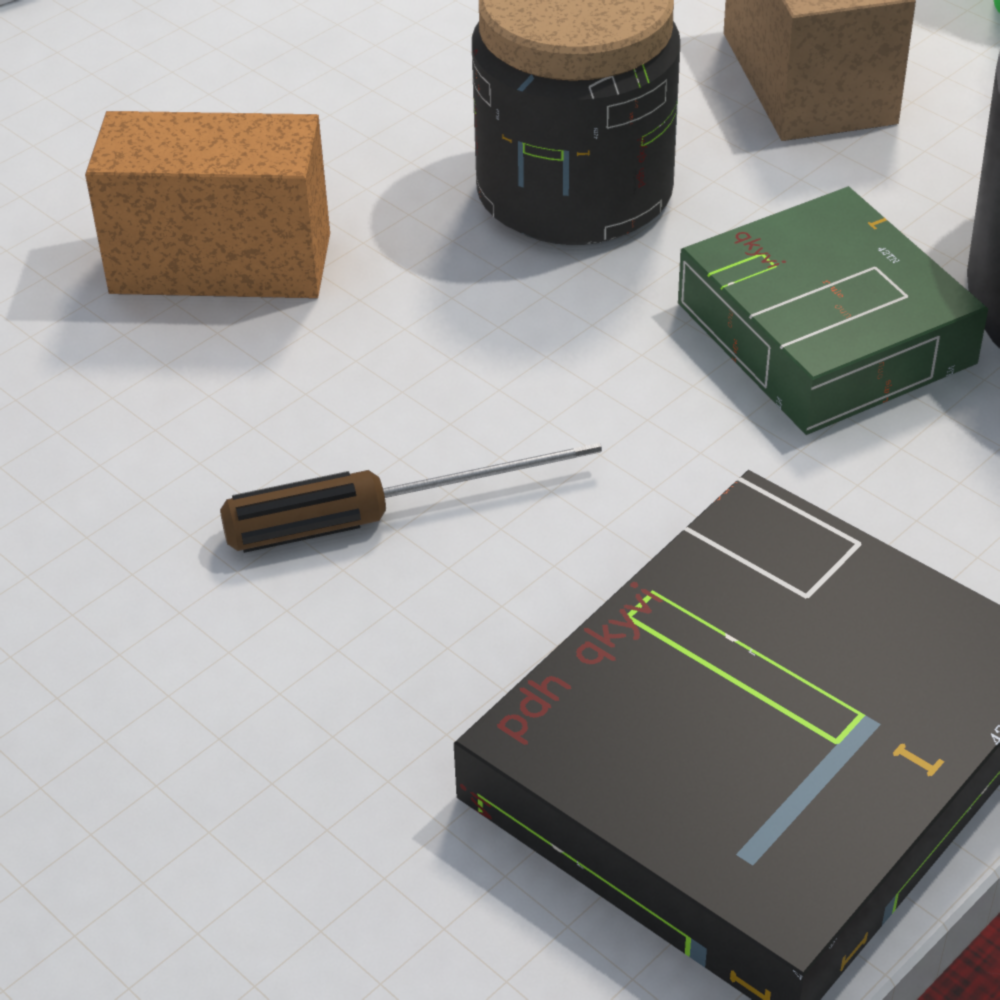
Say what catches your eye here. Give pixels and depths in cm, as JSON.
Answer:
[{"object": "jar", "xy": [575, 115], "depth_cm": 79.1}]

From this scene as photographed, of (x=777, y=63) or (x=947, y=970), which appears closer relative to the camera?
(x=777, y=63)

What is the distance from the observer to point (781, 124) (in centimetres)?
88.5

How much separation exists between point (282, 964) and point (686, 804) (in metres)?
0.127

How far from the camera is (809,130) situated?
2.915 ft

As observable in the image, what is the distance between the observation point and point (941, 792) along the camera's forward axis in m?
0.609

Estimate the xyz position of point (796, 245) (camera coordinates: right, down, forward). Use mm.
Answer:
(114, -98, 793)

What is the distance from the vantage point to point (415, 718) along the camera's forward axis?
2.198ft

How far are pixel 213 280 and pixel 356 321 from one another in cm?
6.0

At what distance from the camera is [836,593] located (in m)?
0.665

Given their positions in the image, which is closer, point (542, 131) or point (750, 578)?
point (750, 578)

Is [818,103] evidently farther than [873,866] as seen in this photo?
Yes

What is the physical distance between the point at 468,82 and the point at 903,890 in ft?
1.501

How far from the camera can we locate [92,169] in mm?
785

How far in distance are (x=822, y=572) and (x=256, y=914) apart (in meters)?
0.211

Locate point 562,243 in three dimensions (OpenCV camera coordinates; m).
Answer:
(0.025, -0.104, 0.840)

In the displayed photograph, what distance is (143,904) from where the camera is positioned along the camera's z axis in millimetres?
622

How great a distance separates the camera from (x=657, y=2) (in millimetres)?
796
